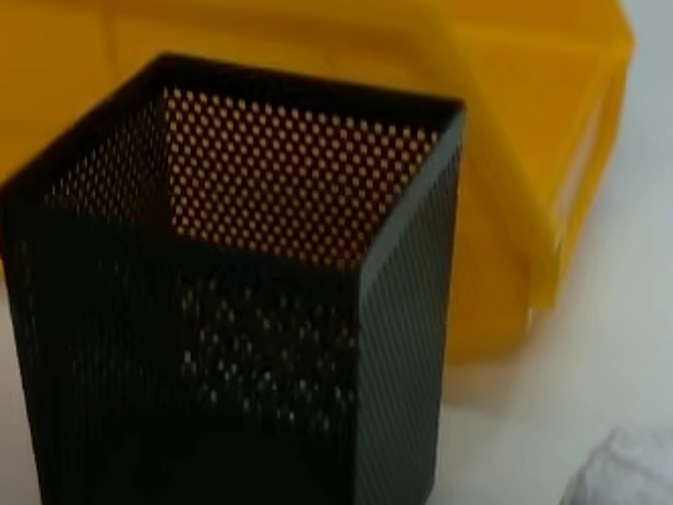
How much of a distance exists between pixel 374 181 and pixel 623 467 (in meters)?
0.082

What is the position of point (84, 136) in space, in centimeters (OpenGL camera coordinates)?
(-5.1, 2.3, -24.8)

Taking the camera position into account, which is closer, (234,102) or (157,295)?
(157,295)

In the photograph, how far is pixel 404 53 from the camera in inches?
11.64

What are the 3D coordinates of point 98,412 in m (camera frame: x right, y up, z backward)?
(-0.047, -0.032, -0.244)

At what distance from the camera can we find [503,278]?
32.4 centimetres

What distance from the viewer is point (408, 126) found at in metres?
0.264

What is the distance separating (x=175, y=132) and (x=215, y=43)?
3.9cm

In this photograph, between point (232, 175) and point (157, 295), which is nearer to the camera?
point (157, 295)

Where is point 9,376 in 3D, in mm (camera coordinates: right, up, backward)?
(-95, -36, -356)

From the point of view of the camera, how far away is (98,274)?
225 millimetres

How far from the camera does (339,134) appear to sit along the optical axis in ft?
0.892

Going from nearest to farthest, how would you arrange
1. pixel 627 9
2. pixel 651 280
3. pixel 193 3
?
pixel 193 3 → pixel 651 280 → pixel 627 9

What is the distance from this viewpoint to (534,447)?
0.332 metres

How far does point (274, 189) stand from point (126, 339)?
0.217 feet

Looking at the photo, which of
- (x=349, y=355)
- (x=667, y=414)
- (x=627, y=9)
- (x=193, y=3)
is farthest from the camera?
(x=627, y=9)

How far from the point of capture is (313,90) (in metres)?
0.269

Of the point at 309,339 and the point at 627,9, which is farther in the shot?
the point at 627,9

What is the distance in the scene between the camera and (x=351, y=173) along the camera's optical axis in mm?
275

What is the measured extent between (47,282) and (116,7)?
0.110m

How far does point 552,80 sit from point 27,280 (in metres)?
0.232

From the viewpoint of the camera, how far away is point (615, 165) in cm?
47.2

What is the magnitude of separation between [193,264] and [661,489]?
0.370 ft
